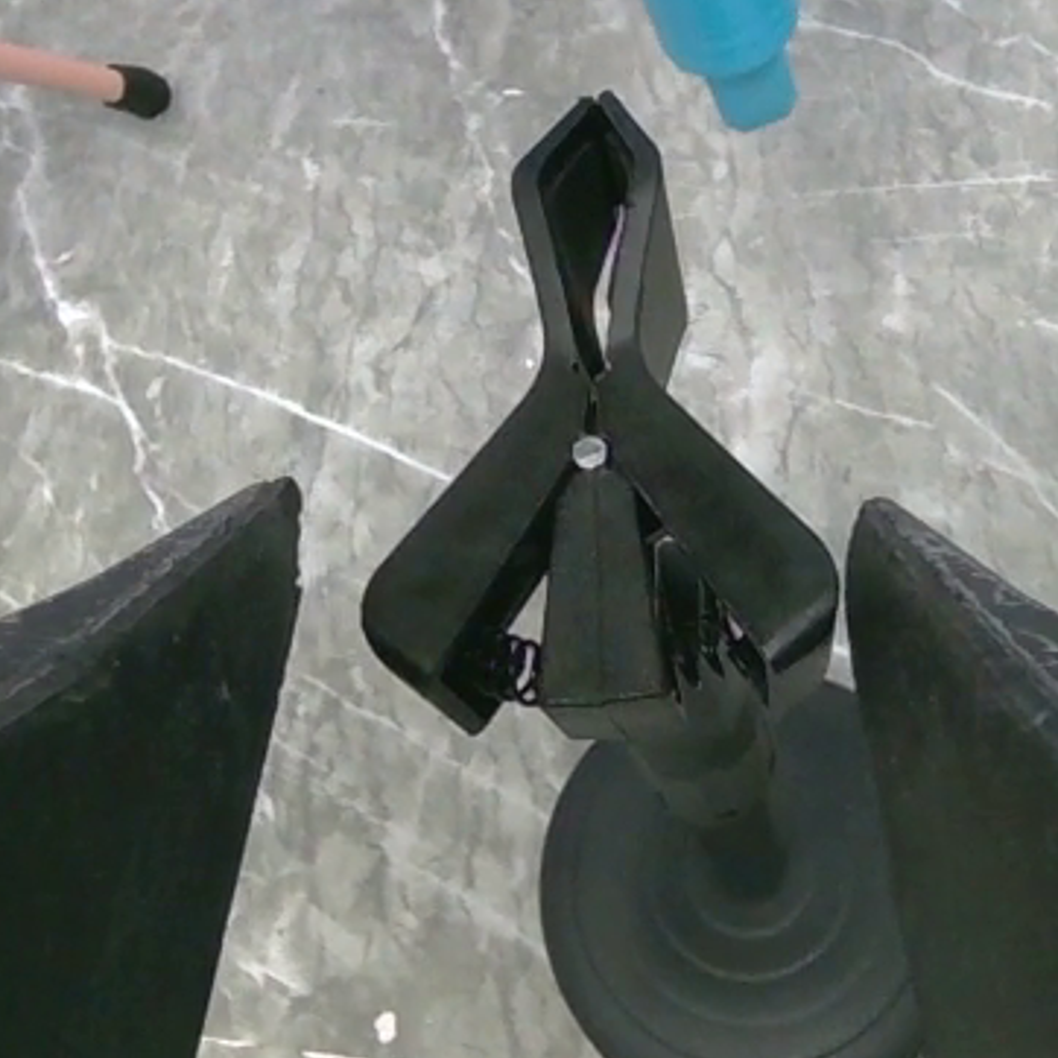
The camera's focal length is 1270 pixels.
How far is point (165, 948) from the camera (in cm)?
10.4
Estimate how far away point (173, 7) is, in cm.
56.5
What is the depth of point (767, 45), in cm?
26.9
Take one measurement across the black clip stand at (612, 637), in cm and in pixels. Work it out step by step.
True size ≈ 4.5 cm
Opposite edges: (446, 709), (822, 548)
Apparent size = √((822 - 446)² + (709 - 548)²) = 409 px
